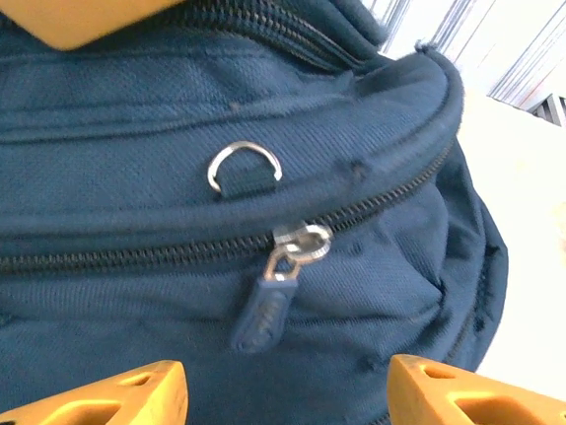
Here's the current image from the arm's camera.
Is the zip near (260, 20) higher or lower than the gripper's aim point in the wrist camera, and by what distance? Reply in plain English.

Measured in the wrist cam image, the zip near (260, 20)'s vertical distance from the end effector's aim line is 7.7 cm up.

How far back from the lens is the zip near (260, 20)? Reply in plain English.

Along the camera's viewing axis, the zip near (260, 20) is 7.1 cm out.

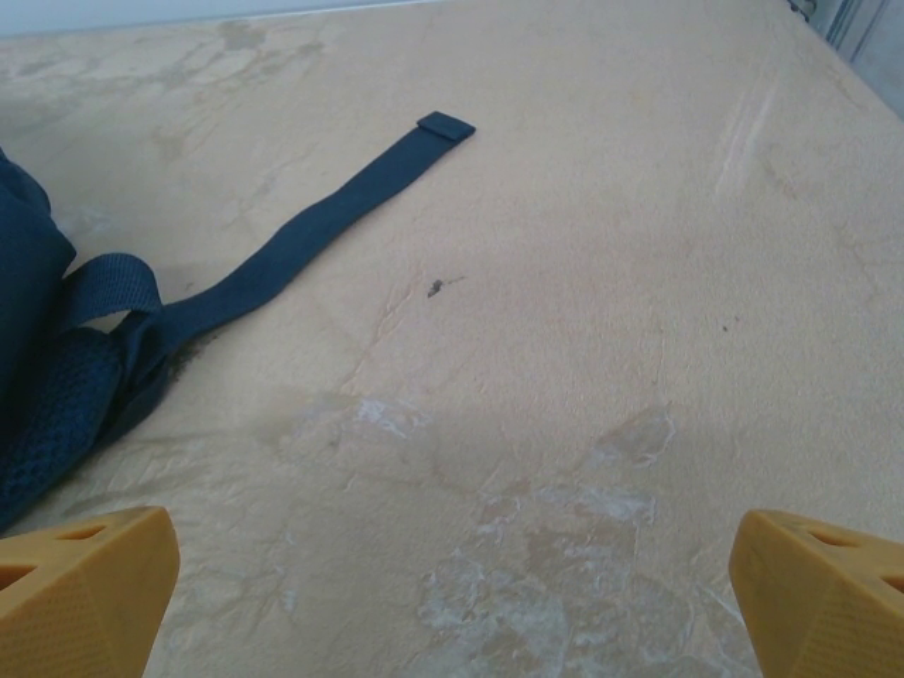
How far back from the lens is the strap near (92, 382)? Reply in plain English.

Along the camera's viewing axis, the strap near (92, 382) is 16.0 cm out.

